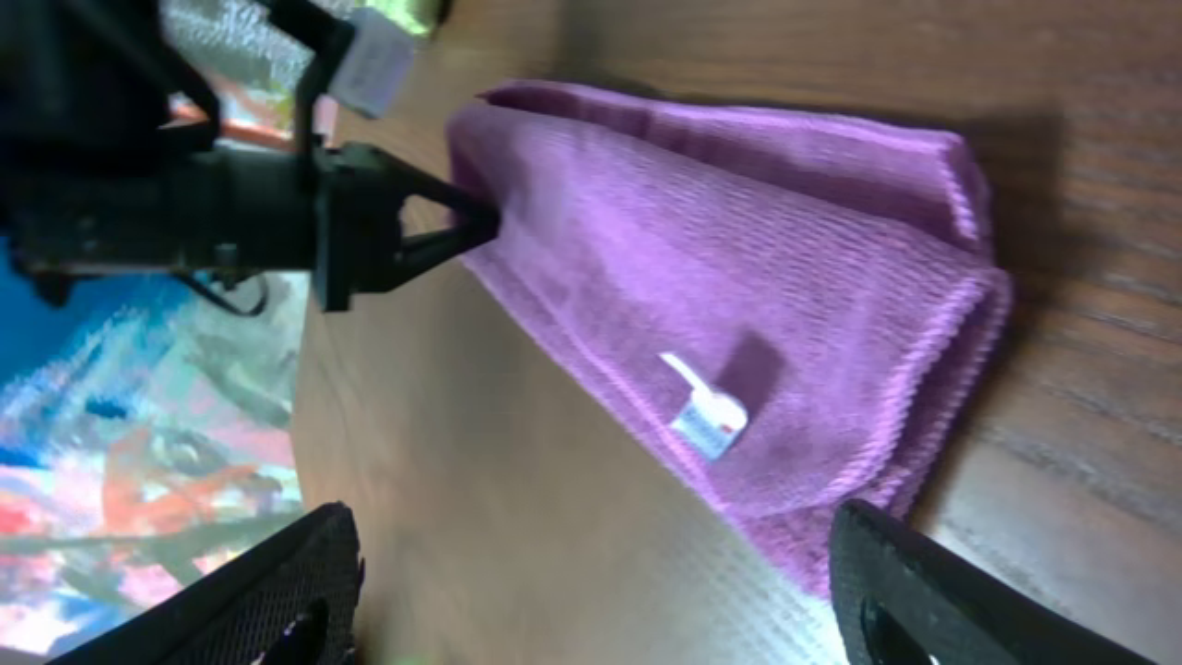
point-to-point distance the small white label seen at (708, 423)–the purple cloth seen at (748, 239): 54 mm
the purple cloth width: 126 mm
